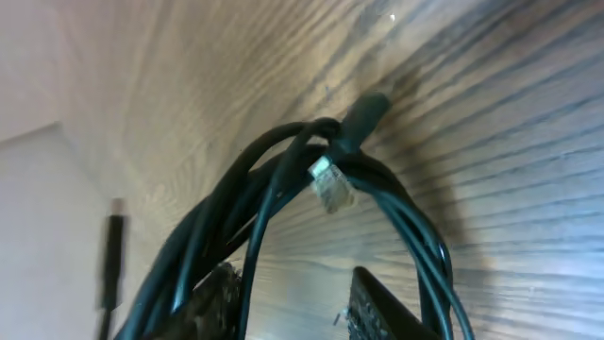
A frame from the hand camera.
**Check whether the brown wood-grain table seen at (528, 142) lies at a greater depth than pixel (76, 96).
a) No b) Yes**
a) No

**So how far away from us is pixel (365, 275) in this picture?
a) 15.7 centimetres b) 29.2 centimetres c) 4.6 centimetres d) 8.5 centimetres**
d) 8.5 centimetres

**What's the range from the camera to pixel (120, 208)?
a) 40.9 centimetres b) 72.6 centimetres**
b) 72.6 centimetres

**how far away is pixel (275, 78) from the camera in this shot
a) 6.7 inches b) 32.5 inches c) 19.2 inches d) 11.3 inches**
a) 6.7 inches

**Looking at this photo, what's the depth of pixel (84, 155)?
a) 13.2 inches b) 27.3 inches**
b) 27.3 inches

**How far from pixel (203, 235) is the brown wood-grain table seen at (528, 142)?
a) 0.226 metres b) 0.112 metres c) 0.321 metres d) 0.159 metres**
b) 0.112 metres

